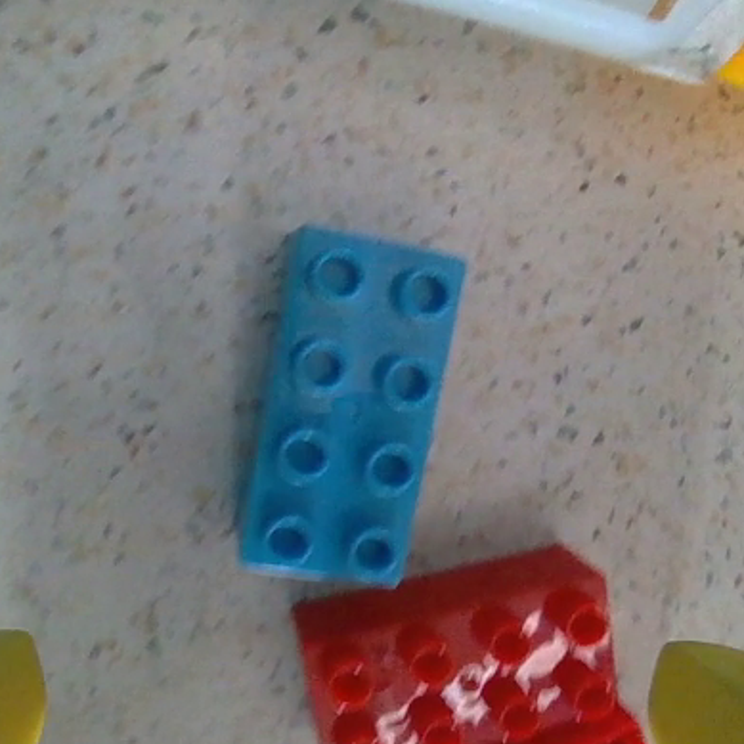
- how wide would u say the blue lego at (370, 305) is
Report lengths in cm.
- About 3.1 centimetres, judging by the image.
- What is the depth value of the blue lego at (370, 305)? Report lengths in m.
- Close to 0.133 metres.
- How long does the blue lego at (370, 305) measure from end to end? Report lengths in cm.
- That's around 6.3 centimetres.
